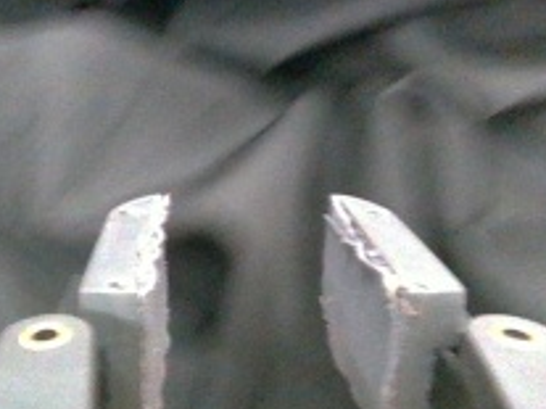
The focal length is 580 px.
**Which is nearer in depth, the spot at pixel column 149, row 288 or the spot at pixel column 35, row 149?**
Measured from the camera, the closer of the spot at pixel column 149, row 288 and the spot at pixel column 35, row 149 is the spot at pixel column 149, row 288.

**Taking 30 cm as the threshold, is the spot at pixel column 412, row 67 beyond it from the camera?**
No.

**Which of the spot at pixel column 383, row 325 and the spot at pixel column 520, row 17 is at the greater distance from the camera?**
Between the spot at pixel column 383, row 325 and the spot at pixel column 520, row 17, the one lying at greater depth is the spot at pixel column 520, row 17.

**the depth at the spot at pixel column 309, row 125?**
Looking through the camera, the spot at pixel column 309, row 125 is about 19.2 cm away.

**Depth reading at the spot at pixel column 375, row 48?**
The distance from the camera to the spot at pixel column 375, row 48 is 20.0 cm.

